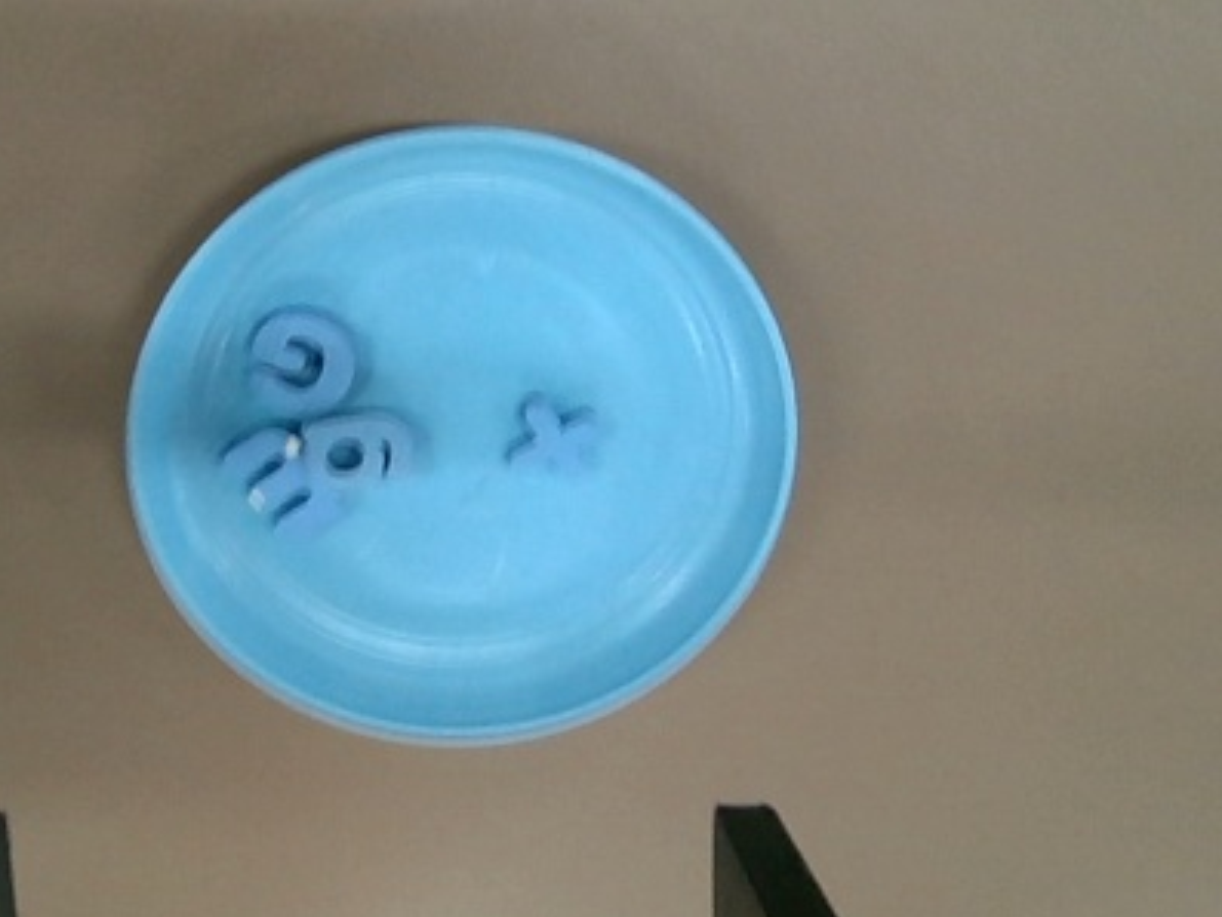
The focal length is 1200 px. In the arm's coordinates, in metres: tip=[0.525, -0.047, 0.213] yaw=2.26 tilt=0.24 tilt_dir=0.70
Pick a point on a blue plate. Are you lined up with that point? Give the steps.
Blue plate: at (681, 573)
Where the gripper would land: (393, 348)
Offset right in the image ≈ 0.090 m
Offset up in the image ≈ -0.074 m
Image right, in the arm's axes = (cos(yaw), sin(yaw)) = (cos(2.26), sin(2.26)) = (-0.636, 0.772)
Image up, in the arm's axes = (-sin(yaw), cos(yaw)) = (-0.772, -0.636)
Move = offset right × image right + offset up × image up = 0.090 × (-0.636, 0.772) + (-0.074) × (-0.772, -0.636) = (0.000, 0.117) m
New position = tip + move = (0.525, -0.047) + (0.000, 0.117) = (0.525, 0.070) m
Length of the move = √(0.000² + 0.117²) = 0.117 m
Lined up (within 0.02 m)? 0.117 ≥ 0.02, so no
